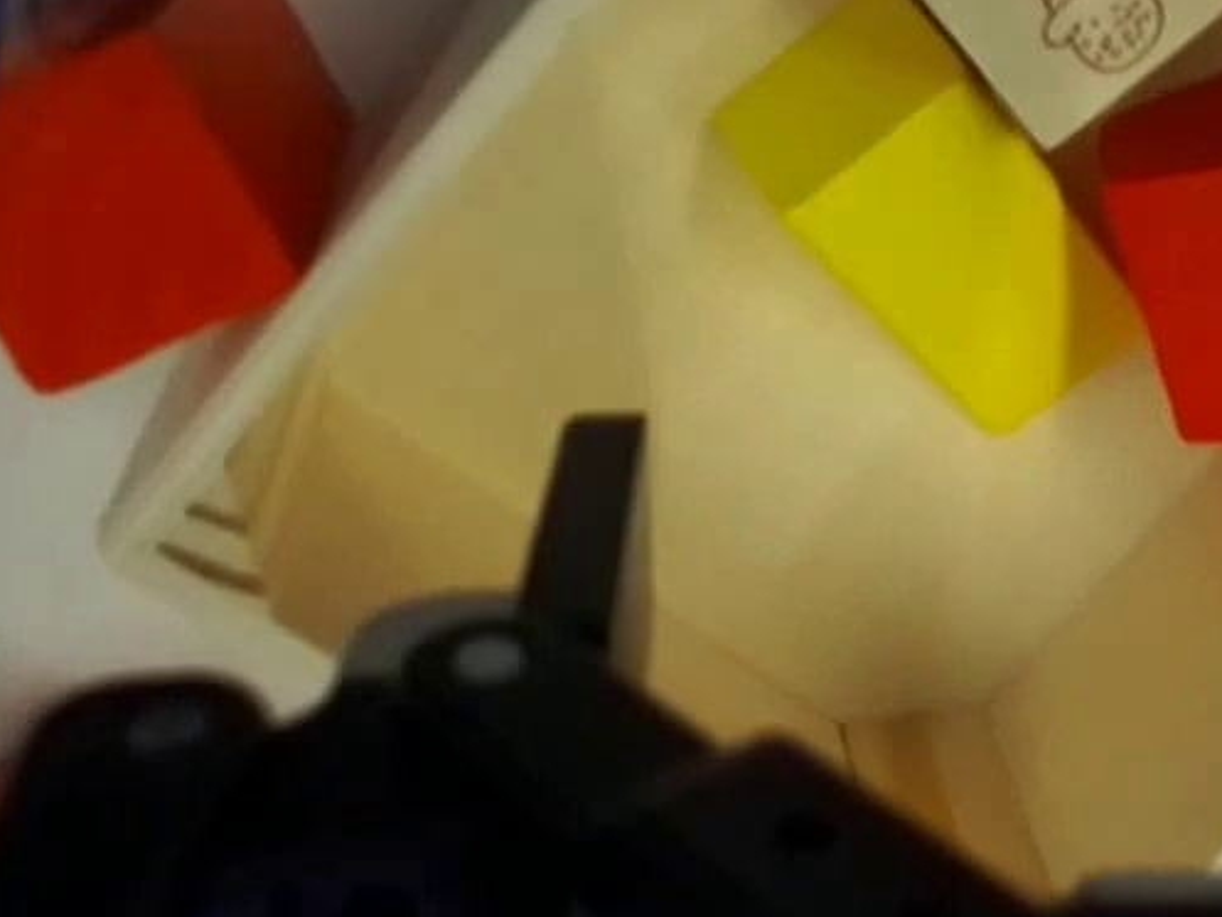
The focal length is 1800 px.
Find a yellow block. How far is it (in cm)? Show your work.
Position in the image: (901, 175)
Edges: (795, 44), (1075, 384)
Span in pixels = √((1075 − 795)² + (384 − 44)²) = 440 px
True span ≈ 5.6 cm
Distance = focal length × true span ÷ span in pixels = 1800 × 5.6 ÷ 440 = 22.9 cm
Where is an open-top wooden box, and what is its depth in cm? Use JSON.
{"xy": [1097, 623], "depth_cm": 26.5}
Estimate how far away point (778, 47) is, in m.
0.232
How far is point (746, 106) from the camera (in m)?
0.228
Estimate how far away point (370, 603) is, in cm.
20.9
